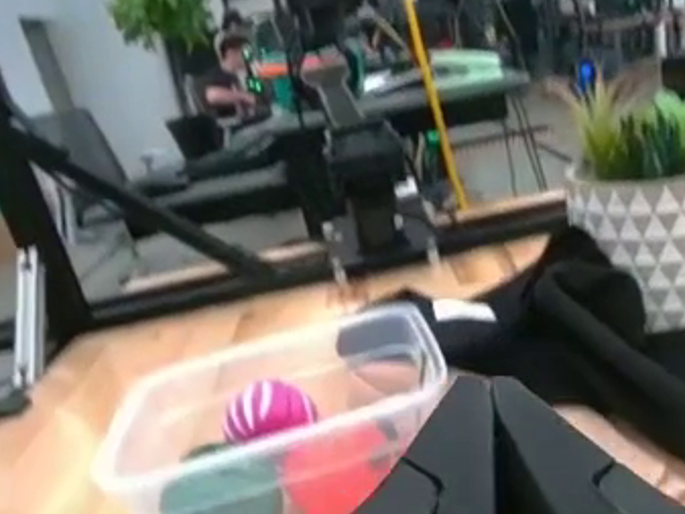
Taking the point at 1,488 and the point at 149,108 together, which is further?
the point at 149,108

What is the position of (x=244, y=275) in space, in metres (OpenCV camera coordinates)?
(-0.106, 0.021, 0.767)

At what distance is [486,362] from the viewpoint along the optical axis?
0.425 metres

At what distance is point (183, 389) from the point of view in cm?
40.9

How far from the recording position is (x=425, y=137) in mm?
1122

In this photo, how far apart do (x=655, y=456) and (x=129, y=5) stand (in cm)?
132.5

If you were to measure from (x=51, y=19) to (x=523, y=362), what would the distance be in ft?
15.728

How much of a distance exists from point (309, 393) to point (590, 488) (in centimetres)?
36.7

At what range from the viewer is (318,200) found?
109.1 centimetres

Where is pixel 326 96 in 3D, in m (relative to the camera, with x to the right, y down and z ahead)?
(-0.015, -0.173, 0.735)

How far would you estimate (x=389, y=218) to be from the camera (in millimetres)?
756

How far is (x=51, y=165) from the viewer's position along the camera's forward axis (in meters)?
0.727

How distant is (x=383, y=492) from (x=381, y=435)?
10.12 inches

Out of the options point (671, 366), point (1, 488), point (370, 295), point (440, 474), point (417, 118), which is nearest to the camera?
point (440, 474)

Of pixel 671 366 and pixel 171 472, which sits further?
pixel 671 366

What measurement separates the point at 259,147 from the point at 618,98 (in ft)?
2.730

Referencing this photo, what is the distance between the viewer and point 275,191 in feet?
3.740

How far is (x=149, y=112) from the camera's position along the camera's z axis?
4.596 meters

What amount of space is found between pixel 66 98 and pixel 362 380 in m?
4.740

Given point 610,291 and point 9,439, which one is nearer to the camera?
point 610,291

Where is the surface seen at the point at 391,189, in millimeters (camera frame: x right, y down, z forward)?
(58, -75, 754)

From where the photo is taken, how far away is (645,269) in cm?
43.3

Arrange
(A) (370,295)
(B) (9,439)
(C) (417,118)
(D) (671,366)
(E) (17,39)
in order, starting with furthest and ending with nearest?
(E) (17,39), (C) (417,118), (A) (370,295), (B) (9,439), (D) (671,366)
